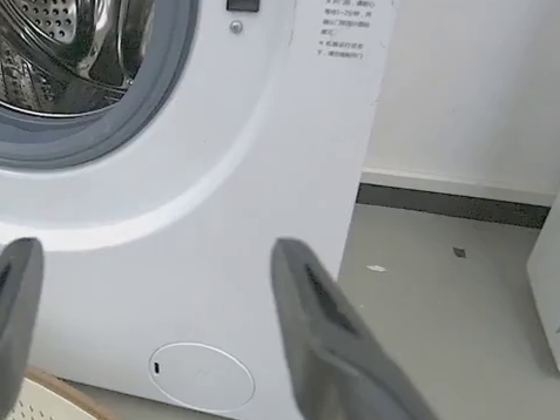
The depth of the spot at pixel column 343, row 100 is 41.5 centimetres.
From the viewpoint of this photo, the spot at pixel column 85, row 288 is 55.3 centimetres away.
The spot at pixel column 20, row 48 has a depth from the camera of 76.5 centimetres.
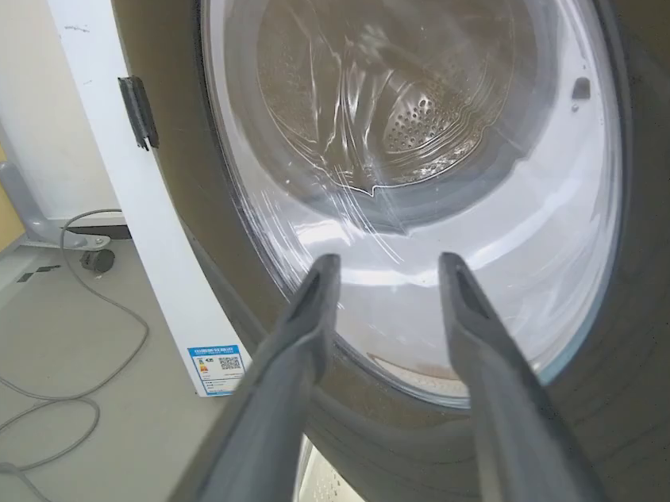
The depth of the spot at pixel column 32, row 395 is 72.4 centimetres.
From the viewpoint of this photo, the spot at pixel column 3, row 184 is 94.1 centimetres away.
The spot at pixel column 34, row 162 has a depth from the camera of 98.6 centimetres.
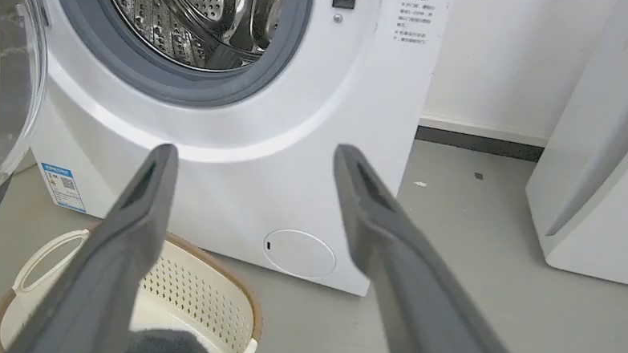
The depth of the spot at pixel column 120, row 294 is 7.2 centimetres.
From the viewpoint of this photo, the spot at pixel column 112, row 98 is 53.6 centimetres away.
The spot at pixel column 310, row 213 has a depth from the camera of 56.8 centimetres.
